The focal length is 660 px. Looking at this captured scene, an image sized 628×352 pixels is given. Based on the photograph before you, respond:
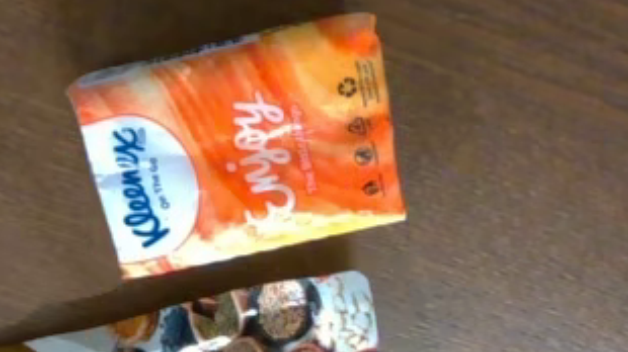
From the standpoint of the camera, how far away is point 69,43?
0.176m

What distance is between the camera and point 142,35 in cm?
17.8

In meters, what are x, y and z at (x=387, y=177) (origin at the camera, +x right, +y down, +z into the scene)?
(0.017, 0.000, 0.165)

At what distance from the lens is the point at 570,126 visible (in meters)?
0.197

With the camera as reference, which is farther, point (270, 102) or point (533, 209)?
point (533, 209)

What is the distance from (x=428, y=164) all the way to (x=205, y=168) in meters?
0.069

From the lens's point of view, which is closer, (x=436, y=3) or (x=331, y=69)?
(x=331, y=69)

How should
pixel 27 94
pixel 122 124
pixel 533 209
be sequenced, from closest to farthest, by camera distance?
1. pixel 122 124
2. pixel 27 94
3. pixel 533 209

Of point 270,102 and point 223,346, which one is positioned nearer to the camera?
point 270,102

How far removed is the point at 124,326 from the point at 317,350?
57 mm

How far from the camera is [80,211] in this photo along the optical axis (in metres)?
0.185

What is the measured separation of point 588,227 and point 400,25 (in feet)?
0.268

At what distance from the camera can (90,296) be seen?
19.1 centimetres

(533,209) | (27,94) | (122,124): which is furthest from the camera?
(533,209)

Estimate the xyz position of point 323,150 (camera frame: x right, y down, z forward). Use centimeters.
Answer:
(0.2, -0.6, 16.1)

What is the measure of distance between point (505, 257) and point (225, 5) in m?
0.109

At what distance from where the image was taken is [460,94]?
0.629 feet

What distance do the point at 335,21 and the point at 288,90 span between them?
0.065ft

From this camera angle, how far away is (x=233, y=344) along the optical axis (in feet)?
0.607

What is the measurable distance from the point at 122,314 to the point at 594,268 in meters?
0.142

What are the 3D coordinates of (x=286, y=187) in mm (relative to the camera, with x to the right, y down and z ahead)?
(-7, 3, 161)

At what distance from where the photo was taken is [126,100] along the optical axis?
155 millimetres

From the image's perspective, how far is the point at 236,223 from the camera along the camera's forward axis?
16.1 centimetres
